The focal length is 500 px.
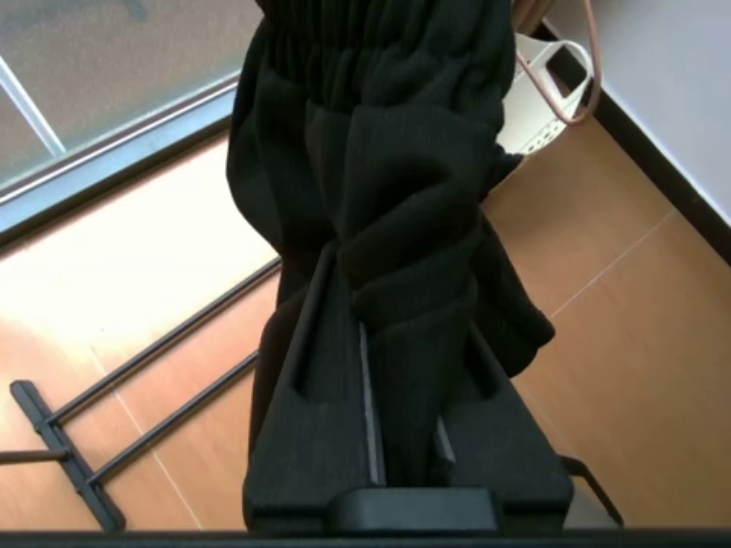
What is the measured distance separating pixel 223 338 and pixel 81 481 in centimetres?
43.5

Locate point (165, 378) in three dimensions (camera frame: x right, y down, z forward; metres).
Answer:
(-0.488, 0.253, 1.174)

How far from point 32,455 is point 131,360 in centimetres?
31.2

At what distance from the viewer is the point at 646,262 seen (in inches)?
61.69

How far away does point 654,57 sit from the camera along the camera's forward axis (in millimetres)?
1579

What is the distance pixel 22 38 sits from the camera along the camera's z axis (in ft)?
2.966

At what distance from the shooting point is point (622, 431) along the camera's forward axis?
1.364m

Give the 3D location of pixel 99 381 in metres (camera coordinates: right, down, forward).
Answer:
(-0.634, 0.256, 1.140)

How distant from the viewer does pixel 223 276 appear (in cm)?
128.7

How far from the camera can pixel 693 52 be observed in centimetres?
147.7

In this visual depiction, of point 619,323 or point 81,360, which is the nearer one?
point 81,360

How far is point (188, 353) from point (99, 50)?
716 millimetres

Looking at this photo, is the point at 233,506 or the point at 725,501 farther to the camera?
the point at 725,501

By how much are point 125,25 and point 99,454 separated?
37.45 inches

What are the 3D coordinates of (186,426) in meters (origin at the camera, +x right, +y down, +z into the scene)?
(-0.424, 0.361, 1.143)

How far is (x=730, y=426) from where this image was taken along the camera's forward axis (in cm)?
142.8

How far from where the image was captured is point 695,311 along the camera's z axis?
5.045ft

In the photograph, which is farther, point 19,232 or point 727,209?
point 727,209

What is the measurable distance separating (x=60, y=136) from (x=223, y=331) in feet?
2.038

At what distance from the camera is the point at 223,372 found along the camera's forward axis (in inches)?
47.35

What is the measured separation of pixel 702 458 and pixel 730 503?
0.123 meters
